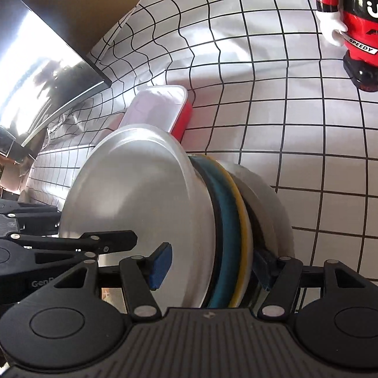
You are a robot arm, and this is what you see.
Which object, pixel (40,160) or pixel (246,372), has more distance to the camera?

Pixel (40,160).

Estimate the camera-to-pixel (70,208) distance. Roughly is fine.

0.15 m.

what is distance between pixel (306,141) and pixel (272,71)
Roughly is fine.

0.12 m.

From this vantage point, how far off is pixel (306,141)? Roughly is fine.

0.21 m.

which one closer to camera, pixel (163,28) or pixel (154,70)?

Pixel (163,28).

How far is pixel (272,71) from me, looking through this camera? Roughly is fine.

0.25 m.

